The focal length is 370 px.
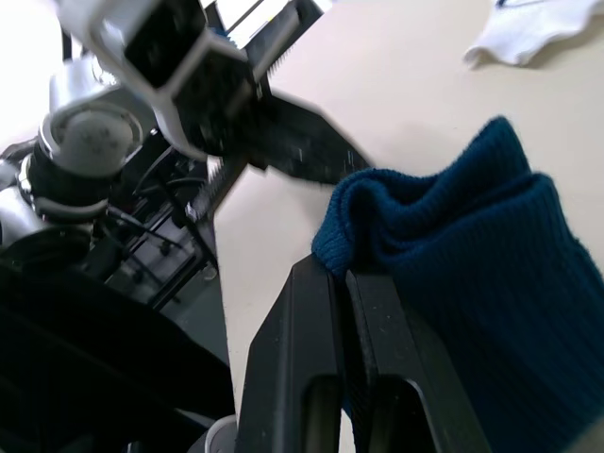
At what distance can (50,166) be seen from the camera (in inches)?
10.13

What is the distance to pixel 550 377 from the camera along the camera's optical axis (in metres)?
0.082

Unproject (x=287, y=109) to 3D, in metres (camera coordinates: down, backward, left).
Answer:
(-0.055, -0.173, 0.006)

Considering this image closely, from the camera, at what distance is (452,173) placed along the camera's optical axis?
0.081 meters

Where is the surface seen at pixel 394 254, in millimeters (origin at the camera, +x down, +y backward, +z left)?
(6, -84, -21)

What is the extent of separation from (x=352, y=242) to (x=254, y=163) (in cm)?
13.6

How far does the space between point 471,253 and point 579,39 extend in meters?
0.212

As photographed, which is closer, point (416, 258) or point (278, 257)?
point (416, 258)

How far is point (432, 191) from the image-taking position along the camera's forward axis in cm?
8.2

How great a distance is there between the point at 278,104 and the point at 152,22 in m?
0.062

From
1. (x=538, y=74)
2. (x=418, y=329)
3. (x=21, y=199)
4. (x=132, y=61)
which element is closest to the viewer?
(x=418, y=329)

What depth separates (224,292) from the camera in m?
0.287

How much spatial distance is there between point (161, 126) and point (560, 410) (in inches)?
7.41

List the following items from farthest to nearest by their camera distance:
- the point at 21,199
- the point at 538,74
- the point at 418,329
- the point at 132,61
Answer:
the point at 21,199 → the point at 538,74 → the point at 132,61 → the point at 418,329

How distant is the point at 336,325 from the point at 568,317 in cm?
5.4

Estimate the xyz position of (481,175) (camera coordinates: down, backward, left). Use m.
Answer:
(-0.011, -0.079, -0.039)

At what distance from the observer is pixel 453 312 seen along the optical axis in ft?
0.277

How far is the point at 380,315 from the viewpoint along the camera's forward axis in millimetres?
66

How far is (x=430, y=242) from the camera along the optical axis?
8.0 centimetres

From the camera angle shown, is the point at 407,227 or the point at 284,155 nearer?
the point at 407,227

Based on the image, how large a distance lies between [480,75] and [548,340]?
21.7 cm

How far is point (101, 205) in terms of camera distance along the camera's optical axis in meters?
0.295
